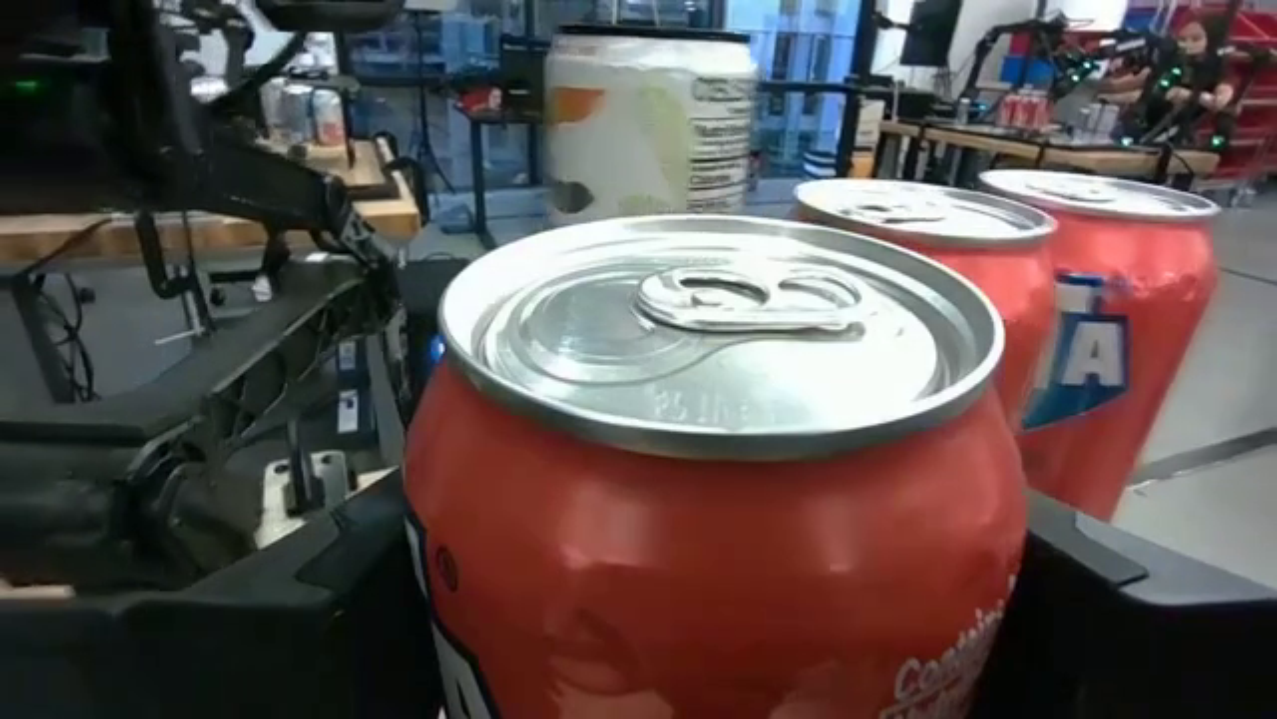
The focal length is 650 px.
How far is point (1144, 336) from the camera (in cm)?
15.9
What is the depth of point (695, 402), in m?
0.064
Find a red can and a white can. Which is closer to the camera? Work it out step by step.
Red can: pixel (719, 522), depth ~ 5.7 cm
White can: pixel (649, 120), depth ~ 16.0 cm
Compare the depths: 5.7 < 16.0
Closer to the camera: red can
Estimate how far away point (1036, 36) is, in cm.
306.6
